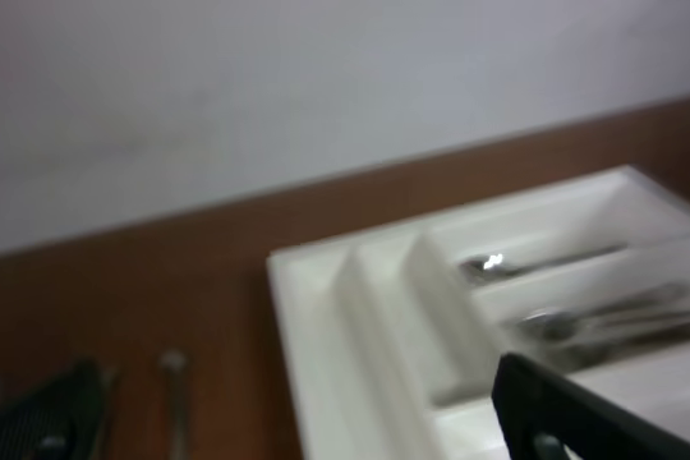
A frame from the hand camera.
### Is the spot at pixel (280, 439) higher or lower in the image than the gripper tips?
lower

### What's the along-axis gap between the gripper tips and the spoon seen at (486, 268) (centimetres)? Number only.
33.1

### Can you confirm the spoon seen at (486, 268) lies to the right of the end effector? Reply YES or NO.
YES

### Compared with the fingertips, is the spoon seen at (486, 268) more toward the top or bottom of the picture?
top

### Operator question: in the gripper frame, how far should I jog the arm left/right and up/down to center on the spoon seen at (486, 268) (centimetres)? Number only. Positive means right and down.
(20.8, 17.2)

